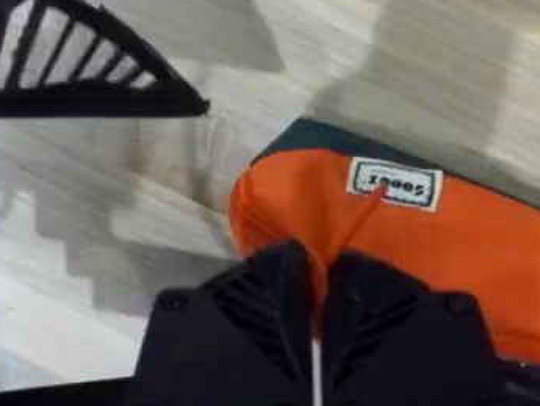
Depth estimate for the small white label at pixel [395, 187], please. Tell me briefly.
Roughly 21.3 cm.

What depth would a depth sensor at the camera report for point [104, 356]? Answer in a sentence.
The depth is 33.2 cm.

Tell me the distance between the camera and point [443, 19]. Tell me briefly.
24.5 cm from the camera.

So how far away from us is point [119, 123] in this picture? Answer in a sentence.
Point [119, 123] sits about 28.8 cm away.

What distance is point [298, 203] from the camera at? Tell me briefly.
Approximately 20.9 cm.

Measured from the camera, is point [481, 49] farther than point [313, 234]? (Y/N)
Y

